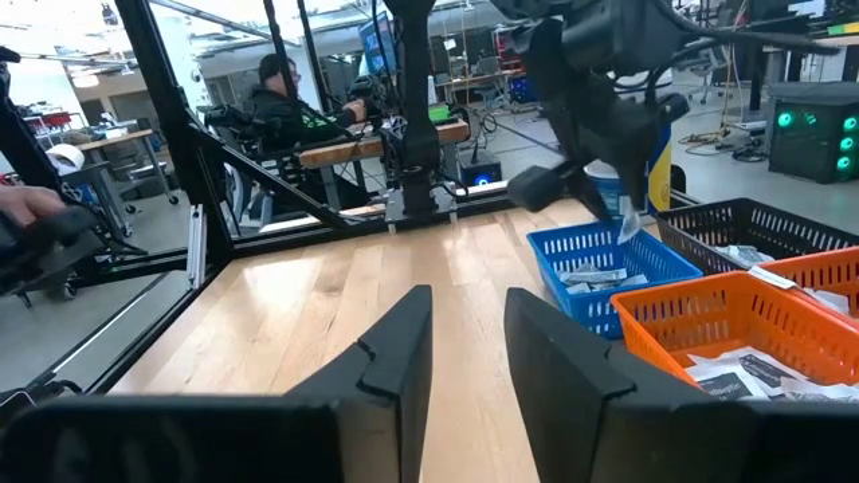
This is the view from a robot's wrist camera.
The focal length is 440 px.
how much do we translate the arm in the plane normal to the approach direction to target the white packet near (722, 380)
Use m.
Right 0.198 metres, then down 0.144 metres
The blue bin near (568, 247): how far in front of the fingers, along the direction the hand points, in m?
0.377 metres
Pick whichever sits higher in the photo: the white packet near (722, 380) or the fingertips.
The fingertips
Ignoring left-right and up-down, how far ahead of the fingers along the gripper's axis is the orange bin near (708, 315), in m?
0.223 metres
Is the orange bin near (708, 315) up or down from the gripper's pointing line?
Down
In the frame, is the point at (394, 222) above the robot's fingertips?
Yes
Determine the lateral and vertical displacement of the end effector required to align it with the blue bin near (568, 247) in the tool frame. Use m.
Right 0.150 metres, then down 0.127 metres
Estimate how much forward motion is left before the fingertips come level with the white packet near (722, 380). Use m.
0.158 metres
